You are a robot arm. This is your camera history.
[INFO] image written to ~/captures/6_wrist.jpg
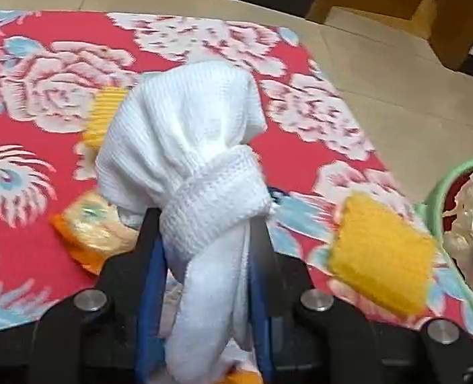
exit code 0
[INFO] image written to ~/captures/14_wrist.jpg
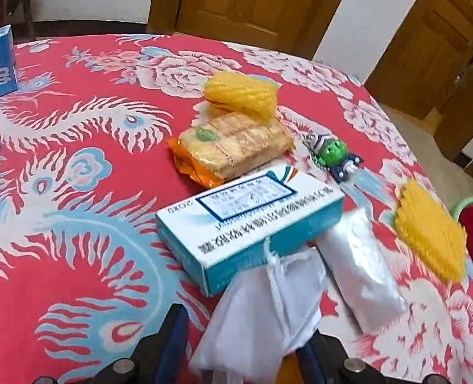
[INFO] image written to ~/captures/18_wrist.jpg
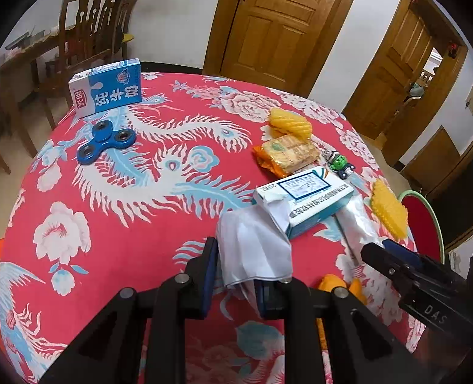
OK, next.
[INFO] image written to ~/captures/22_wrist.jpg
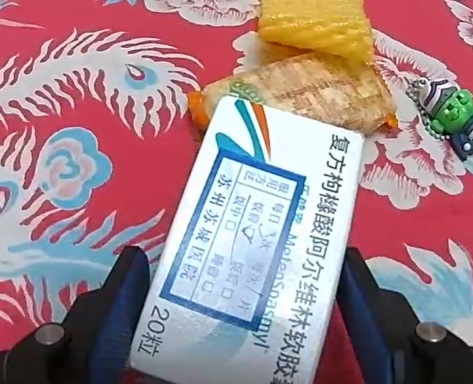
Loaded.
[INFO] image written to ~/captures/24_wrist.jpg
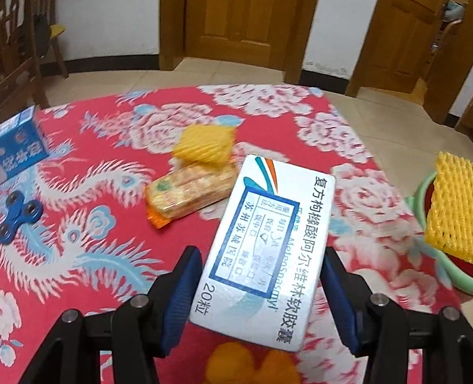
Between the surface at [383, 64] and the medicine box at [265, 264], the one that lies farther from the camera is the surface at [383, 64].
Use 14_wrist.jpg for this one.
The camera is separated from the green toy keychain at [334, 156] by 21.4 cm.
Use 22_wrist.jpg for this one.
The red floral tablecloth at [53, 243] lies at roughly 13.8 cm from the camera.
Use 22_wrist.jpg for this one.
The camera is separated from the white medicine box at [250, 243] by 11.2 cm.
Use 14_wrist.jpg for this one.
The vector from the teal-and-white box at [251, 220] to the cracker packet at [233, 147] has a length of 6.3 cm.
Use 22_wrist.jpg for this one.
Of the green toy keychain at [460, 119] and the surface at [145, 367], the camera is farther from the green toy keychain at [460, 119].
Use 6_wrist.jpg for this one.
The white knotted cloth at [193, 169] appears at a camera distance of 10.2 cm.
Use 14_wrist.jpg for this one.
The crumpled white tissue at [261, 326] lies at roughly 8.4 cm from the camera.
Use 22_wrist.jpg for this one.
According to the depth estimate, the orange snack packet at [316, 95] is 16.0 cm from the camera.
